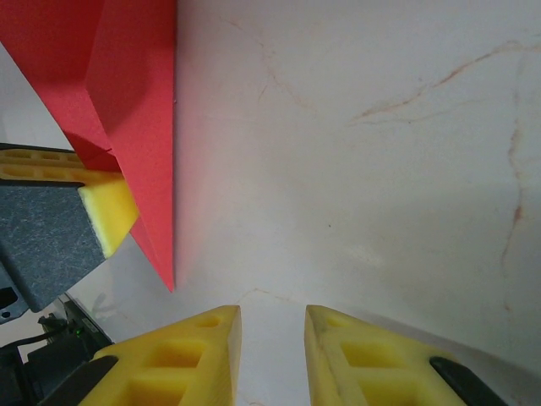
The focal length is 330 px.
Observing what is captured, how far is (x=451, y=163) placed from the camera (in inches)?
3.15

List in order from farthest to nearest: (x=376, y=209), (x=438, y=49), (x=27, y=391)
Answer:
(x=27, y=391)
(x=376, y=209)
(x=438, y=49)

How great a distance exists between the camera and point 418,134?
8.4 cm

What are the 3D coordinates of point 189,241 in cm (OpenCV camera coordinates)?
(-4.3, 2.1, 18.2)

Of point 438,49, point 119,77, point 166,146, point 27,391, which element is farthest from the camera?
point 27,391

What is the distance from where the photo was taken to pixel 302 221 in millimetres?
119

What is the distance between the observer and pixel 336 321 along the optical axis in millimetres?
81

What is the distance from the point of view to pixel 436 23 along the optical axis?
0.247 ft

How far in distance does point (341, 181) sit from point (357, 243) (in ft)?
0.07

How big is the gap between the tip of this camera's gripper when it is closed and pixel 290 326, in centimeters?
4.8

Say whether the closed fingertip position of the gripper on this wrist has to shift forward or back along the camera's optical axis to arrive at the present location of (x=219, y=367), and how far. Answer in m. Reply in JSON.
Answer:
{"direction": "back", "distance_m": 0.031}

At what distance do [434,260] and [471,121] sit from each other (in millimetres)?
37

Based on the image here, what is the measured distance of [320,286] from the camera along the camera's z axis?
0.12 m

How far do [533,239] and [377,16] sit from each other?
6.5 cm

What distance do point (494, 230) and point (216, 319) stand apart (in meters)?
0.07

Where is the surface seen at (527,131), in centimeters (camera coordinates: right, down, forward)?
(5.4, -1.5, 6.8)

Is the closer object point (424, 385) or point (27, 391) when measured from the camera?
point (424, 385)

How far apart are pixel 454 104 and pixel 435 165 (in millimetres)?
15

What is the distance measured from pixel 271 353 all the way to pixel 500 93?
133 mm

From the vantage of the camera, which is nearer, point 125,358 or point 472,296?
point 125,358

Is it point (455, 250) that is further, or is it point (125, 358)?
point (455, 250)

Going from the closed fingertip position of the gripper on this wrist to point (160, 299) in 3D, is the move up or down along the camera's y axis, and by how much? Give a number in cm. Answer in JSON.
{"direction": "down", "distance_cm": 3.4}

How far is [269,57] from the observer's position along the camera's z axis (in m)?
0.11

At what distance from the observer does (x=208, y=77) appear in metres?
0.14

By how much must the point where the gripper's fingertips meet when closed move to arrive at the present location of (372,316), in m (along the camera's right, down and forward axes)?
(0.032, 0.003, 0.013)

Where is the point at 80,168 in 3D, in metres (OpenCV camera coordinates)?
(-0.088, -0.016, 0.155)

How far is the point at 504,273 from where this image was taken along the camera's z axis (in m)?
0.08
